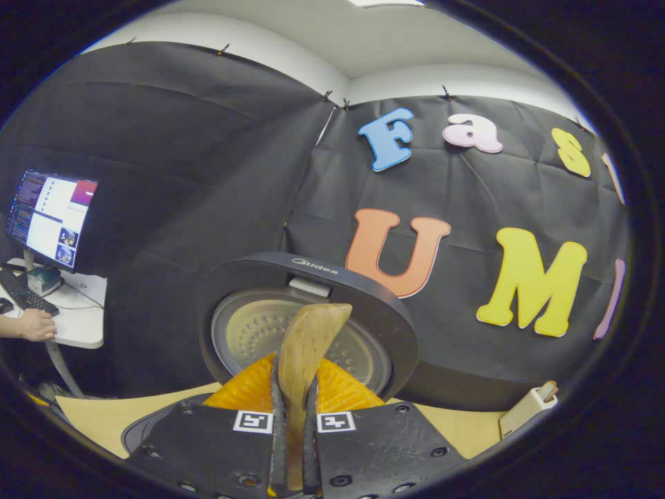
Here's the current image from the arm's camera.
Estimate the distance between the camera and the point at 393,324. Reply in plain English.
Close to 5.1 inches.
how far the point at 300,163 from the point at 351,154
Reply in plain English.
10.0 inches
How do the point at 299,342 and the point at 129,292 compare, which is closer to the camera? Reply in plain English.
The point at 299,342 is in front.
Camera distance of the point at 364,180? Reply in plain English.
Roughly 34.9 inches from the viewpoint.
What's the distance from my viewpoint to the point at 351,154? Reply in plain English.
37.9 inches or so.
